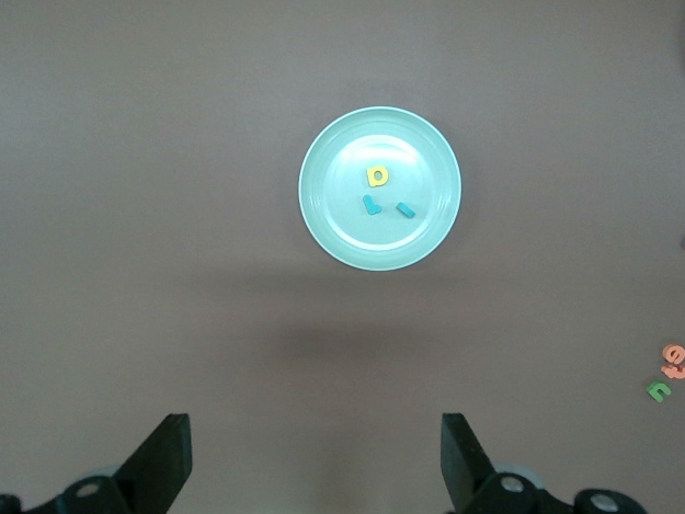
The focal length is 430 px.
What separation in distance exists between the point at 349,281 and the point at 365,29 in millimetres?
311

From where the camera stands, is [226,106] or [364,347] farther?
[364,347]

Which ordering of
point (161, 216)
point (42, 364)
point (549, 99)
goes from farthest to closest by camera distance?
point (42, 364) > point (161, 216) > point (549, 99)

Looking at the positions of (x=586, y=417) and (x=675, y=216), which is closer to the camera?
(x=675, y=216)

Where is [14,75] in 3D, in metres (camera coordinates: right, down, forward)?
(-0.409, -0.227, 0.532)

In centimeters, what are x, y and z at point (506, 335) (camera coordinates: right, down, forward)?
(22.3, 10.7, 57.2)

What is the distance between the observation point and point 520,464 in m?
0.605

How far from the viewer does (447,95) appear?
0.520 meters

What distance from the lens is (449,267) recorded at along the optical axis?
1.832ft

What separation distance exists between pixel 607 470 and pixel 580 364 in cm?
17.3

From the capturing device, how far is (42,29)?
1.710ft

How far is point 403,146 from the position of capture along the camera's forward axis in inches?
20.74

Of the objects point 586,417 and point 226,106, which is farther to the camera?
point 586,417

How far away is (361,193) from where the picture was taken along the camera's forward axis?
0.539 m

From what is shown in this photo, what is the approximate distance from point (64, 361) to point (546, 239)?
0.685 metres

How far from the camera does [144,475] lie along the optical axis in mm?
115

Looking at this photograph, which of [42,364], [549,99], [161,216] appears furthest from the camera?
[42,364]

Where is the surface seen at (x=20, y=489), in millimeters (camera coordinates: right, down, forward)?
(-488, 352, 638)

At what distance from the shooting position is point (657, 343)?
1.862 ft

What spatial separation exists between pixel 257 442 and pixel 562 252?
1.638ft

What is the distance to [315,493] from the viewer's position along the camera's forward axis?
62.5 centimetres

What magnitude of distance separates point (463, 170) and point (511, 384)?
0.989ft

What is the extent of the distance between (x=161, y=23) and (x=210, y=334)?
0.399 metres
